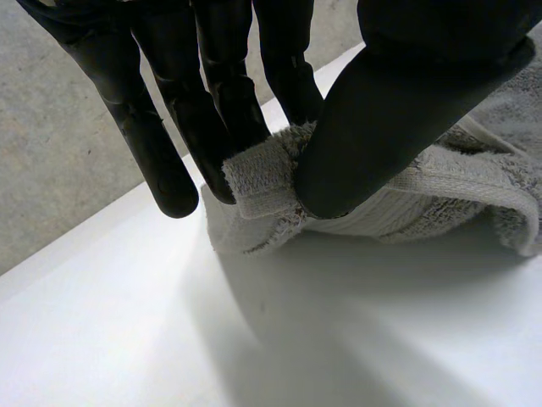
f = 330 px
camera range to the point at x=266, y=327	20.2 cm
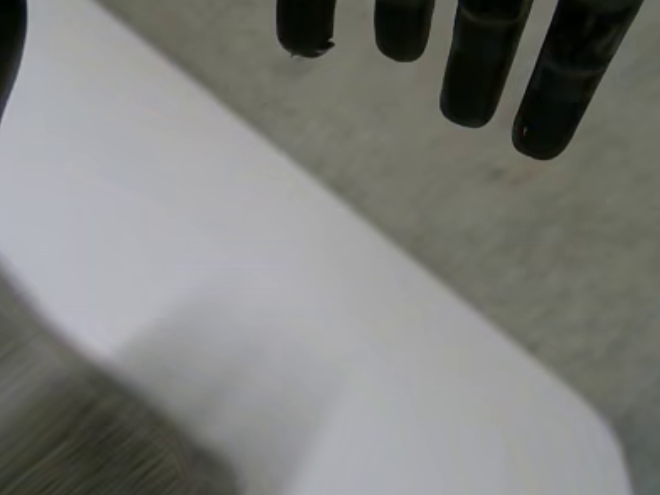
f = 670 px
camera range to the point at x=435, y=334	52.7 cm
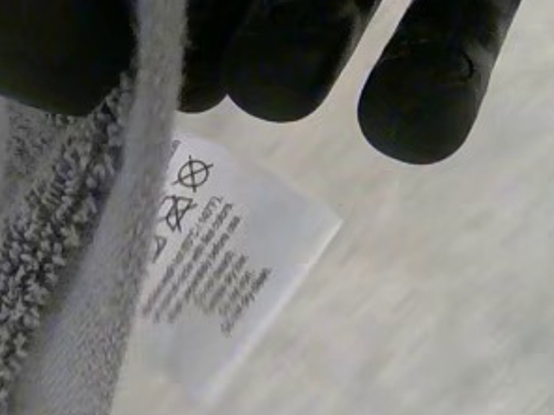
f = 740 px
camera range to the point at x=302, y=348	55.0 cm
